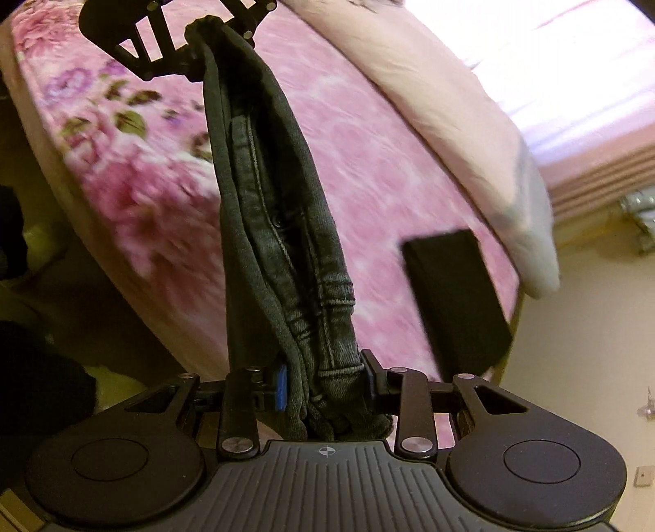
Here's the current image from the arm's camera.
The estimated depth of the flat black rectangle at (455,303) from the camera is 59.7 centimetres.
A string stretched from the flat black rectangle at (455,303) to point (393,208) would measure 24.2 centimetres.
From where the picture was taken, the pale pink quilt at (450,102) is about 71.2 centimetres away.
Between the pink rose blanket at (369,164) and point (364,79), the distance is 33.9 centimetres.
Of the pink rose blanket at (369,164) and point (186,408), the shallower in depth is point (186,408).
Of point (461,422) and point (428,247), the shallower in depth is point (461,422).
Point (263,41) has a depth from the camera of 57.4 centimetres.
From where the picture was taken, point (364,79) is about 72.6 centimetres away.
